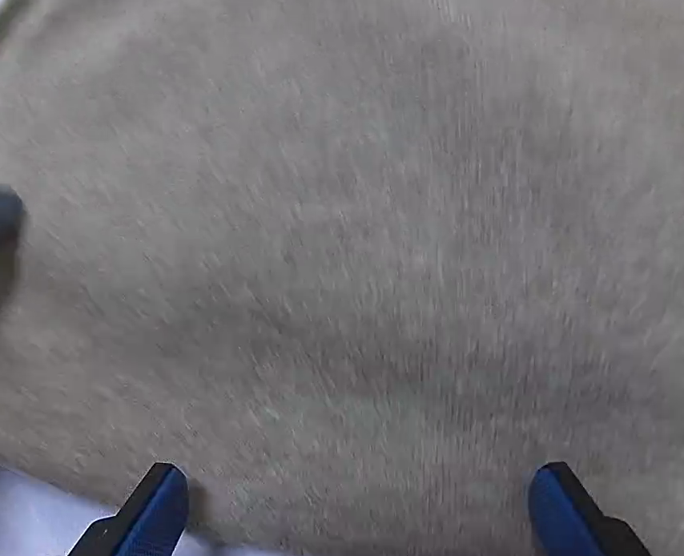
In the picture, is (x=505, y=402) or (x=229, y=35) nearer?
(x=505, y=402)

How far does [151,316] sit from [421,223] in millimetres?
77

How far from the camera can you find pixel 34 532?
0.120 meters

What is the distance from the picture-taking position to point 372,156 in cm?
13.0

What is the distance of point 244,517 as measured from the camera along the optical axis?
11.1 cm

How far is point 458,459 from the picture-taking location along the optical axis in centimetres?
10.7

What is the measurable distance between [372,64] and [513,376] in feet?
0.318

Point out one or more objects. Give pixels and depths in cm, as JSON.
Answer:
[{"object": "sweater", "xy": [449, 193], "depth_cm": 12.3}]

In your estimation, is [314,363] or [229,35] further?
[229,35]

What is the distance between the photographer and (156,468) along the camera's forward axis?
0.103 m

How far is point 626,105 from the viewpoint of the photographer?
0.120m

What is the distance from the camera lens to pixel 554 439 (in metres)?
0.105

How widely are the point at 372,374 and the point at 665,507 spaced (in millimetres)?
84

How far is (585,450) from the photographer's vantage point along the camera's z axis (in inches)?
4.06

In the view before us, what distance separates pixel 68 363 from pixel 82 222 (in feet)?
0.147

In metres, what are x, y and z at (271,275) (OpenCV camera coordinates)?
(-0.018, -0.001, 0.125)

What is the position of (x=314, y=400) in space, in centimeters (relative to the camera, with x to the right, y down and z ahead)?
(-0.7, 3.0, 11.7)

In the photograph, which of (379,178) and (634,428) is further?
(379,178)
